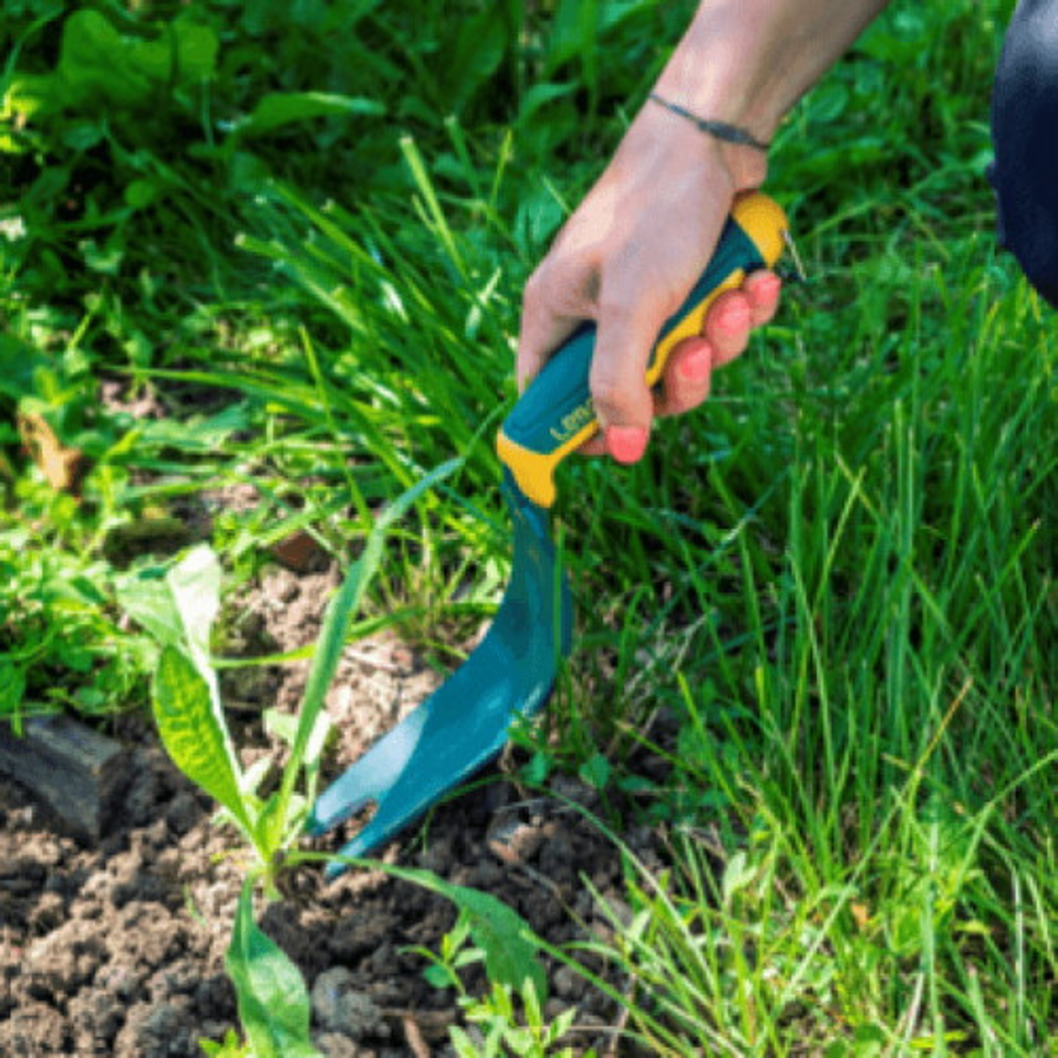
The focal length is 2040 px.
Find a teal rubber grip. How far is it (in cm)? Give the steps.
Pixel: (570, 362)
Edges: (506, 464), (781, 212)
Span in the image = sqrt((781 - 506)^2 + (464 - 212)^2) = 373 px
Actual span: about 14.1 cm
Distance = focal length * actual span / span in the image = 2040 * 14.1 / 373 = 77.1 cm
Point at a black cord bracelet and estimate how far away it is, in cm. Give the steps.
Pixel: (712, 125)
Edges: (648, 98), (767, 149)
Span in the image = sqrt((767 - 648)^2 + (149 - 98)^2) = 129 px
Actual span: about 4.9 cm
Distance = focal length * actual span / span in the image = 2040 * 4.9 / 129 = 77.5 cm
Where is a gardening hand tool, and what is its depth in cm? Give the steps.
Pixel: (536, 574)
Edges: (339, 872), (758, 193)
Span in the image = sqrt((758 - 339)^2 + (872 - 193)^2) = 798 px
Actual span: about 31.3 cm
Distance = focal length * actual span / span in the image = 2040 * 31.3 / 798 = 80.0 cm
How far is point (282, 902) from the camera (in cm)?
77.7
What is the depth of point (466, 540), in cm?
88.2
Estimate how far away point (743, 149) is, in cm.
77.7
